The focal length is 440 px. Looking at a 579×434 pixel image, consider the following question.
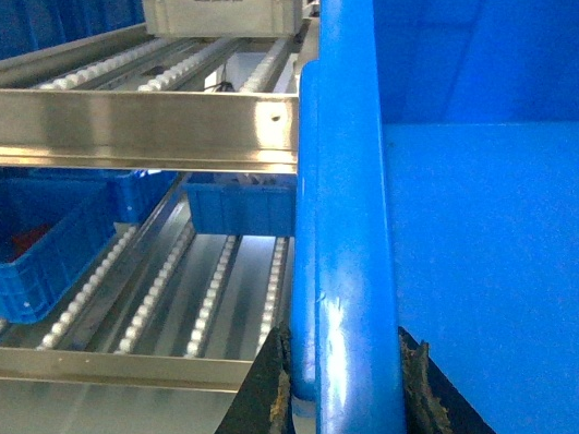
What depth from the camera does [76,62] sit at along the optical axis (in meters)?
0.868

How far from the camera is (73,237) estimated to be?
1091mm

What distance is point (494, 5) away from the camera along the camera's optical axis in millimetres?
218

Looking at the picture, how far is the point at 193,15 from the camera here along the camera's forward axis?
43.95 inches

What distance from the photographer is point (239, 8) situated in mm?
1097

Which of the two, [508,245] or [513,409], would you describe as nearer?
[513,409]

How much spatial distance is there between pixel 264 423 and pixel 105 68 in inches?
34.49

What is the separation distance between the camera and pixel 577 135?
0.943 ft

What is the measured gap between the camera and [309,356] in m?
0.077

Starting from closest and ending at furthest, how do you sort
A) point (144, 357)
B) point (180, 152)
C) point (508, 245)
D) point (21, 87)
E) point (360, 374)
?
point (360, 374) → point (508, 245) → point (180, 152) → point (21, 87) → point (144, 357)

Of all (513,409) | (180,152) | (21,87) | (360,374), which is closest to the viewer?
(360,374)

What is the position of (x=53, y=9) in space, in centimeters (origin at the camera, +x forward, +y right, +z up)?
(90.7, -46.4, 40.9)

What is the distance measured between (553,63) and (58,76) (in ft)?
2.390

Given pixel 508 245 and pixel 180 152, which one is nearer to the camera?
pixel 508 245

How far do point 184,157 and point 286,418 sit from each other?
0.523 m

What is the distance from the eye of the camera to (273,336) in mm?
84

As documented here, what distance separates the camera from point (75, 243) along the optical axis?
1.101 m

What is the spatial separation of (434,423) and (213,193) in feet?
3.647

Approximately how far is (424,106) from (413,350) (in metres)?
0.239

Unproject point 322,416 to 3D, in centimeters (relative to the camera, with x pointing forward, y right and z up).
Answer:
(7.0, 0.5, -3.3)

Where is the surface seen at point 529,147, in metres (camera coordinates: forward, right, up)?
(0.286, 0.156, 0.045)

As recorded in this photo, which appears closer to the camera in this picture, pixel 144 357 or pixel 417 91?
pixel 417 91

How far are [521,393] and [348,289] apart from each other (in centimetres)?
18.8
